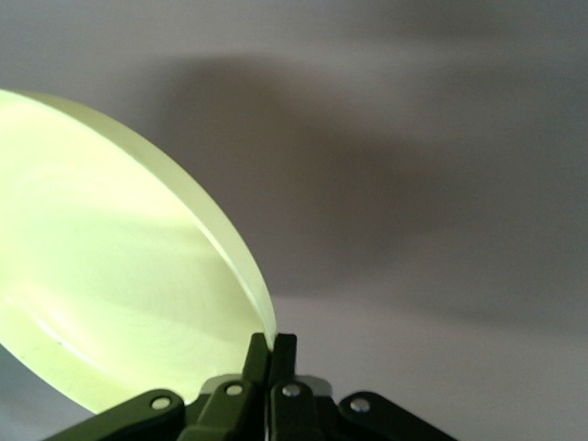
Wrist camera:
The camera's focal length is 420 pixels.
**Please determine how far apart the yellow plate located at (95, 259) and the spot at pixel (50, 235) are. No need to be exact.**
1 inch

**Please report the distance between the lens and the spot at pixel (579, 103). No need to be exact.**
8 inches

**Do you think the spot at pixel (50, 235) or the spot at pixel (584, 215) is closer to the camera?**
the spot at pixel (50, 235)

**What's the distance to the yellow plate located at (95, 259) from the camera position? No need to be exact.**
7 inches

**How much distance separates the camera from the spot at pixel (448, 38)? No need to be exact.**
9 inches

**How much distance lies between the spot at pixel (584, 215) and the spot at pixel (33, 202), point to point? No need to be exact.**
11 inches

